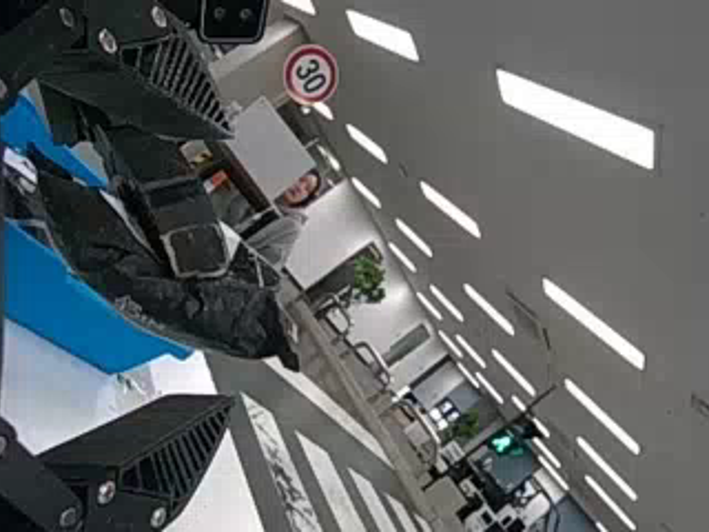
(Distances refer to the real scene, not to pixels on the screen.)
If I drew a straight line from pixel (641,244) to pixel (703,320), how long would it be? 62.9 centimeters
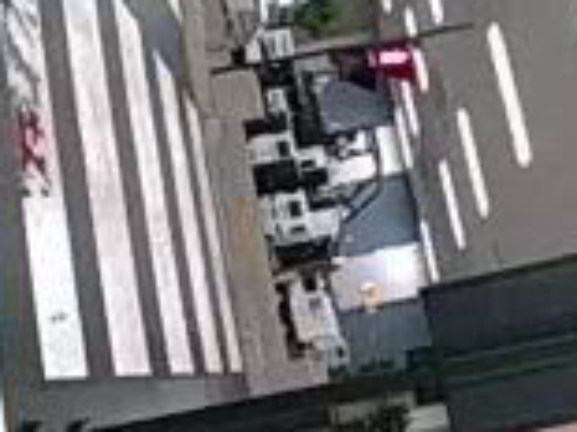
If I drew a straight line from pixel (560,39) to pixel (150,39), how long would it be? 270.3 centimeters
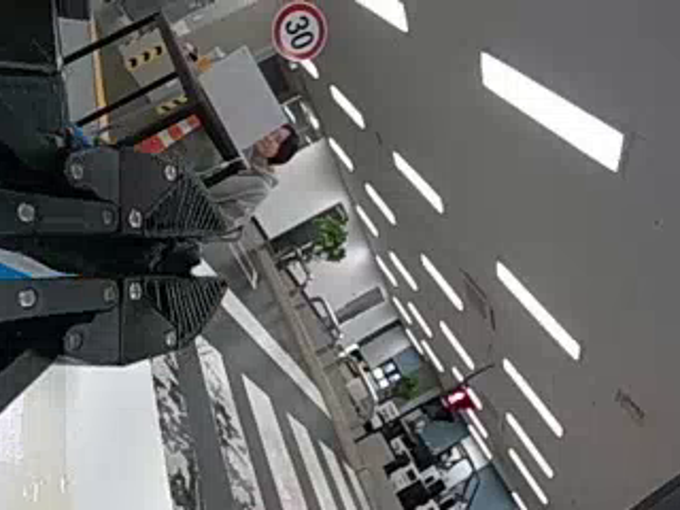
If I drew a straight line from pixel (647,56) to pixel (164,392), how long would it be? 282.8 centimeters
